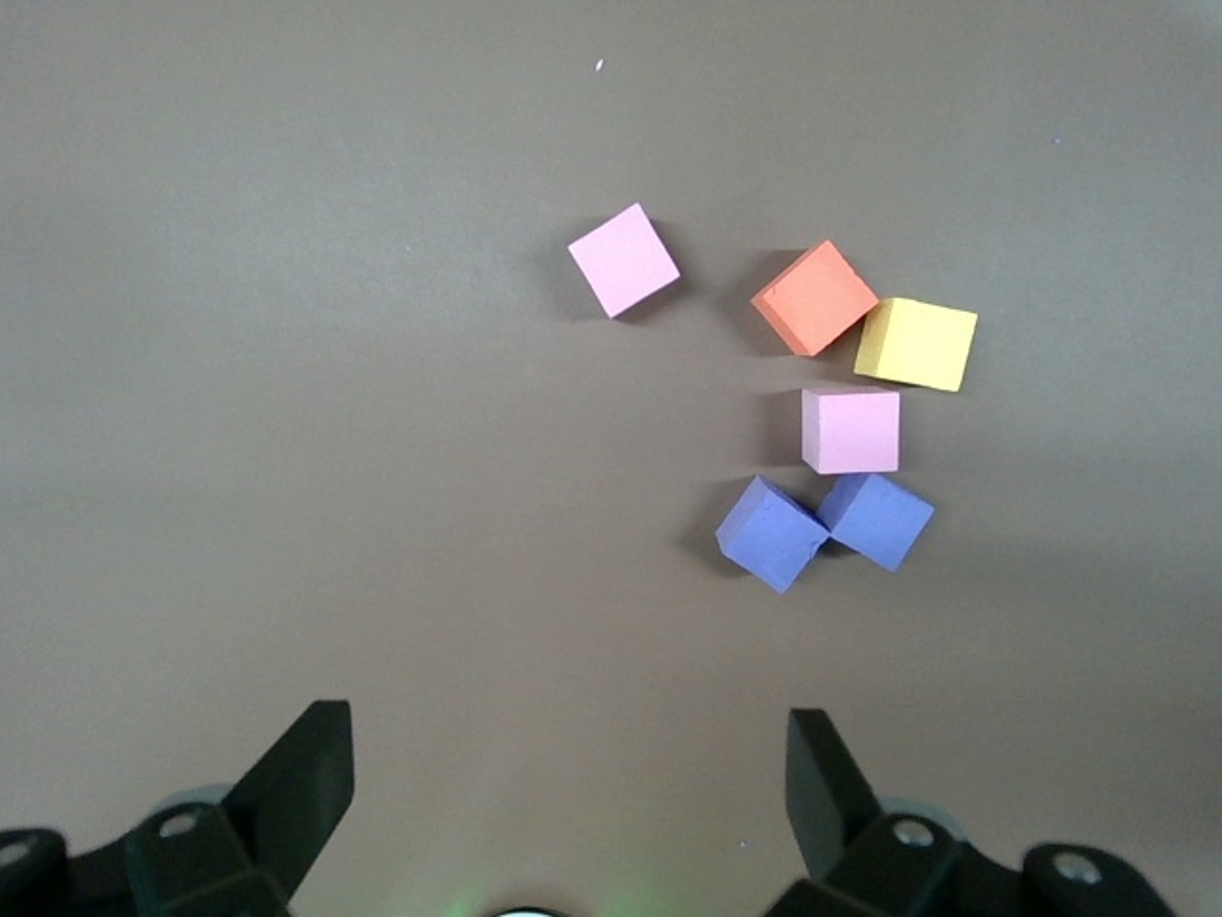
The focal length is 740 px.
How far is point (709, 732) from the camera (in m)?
0.668
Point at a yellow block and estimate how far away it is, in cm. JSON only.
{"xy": [913, 342], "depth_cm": 54.6}
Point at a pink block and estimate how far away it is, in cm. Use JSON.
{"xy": [625, 262], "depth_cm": 53.7}
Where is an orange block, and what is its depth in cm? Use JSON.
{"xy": [812, 304], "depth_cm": 54.2}
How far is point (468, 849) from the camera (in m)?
0.696
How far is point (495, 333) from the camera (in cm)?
61.0
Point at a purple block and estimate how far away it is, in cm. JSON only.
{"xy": [770, 535], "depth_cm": 57.4}
